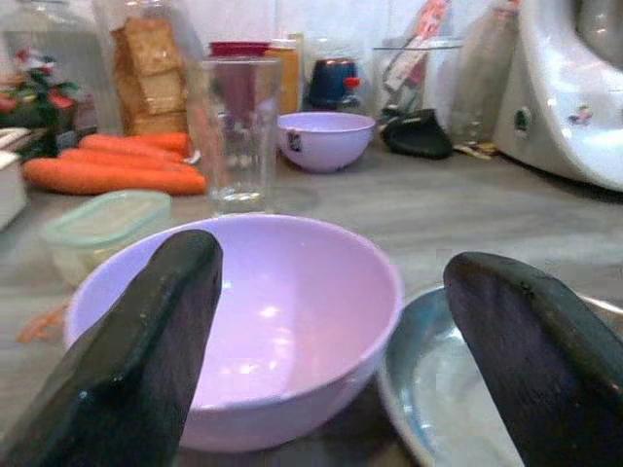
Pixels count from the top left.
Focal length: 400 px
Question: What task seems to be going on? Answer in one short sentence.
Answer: The gripper seems to be reaching toward a bowl on a kitchen counter.

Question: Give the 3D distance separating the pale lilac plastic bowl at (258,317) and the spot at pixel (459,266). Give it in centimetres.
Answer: Around 15.0 cm.

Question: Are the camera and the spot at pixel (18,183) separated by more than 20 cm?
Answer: Yes.

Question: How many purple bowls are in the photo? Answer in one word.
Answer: Two

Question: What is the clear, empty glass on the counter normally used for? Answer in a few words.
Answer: Holding drinks

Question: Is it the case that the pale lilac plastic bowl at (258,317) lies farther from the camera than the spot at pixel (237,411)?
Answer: Yes.

